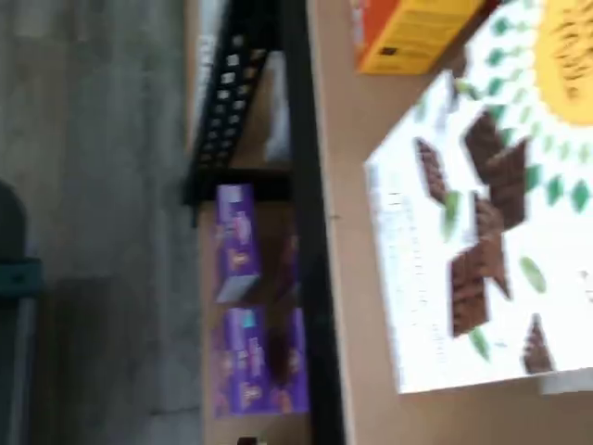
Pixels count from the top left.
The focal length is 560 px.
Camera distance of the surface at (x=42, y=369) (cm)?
92.3 cm.
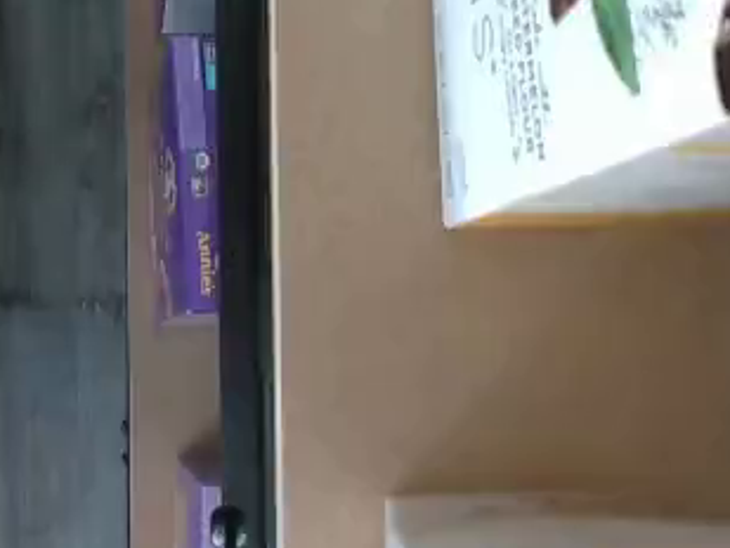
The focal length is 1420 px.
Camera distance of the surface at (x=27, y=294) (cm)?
94.6 cm.
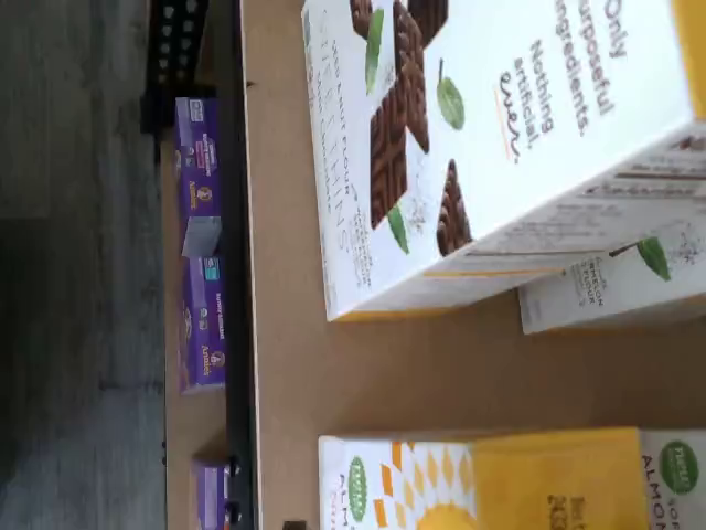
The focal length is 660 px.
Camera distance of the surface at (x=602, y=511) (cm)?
14.4 cm.
